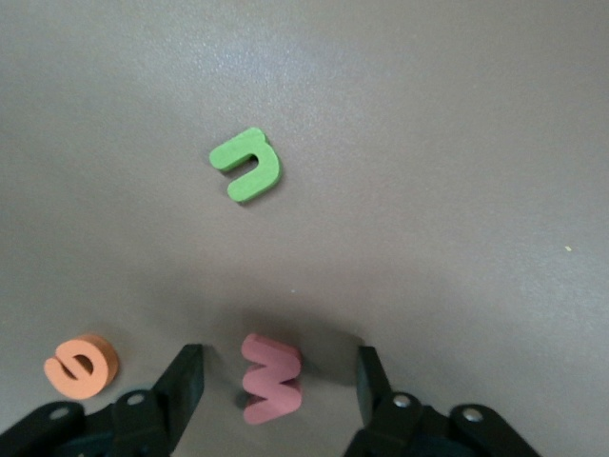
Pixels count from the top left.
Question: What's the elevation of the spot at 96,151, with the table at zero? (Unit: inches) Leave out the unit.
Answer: 0.0

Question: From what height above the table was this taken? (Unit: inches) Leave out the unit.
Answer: 6.0

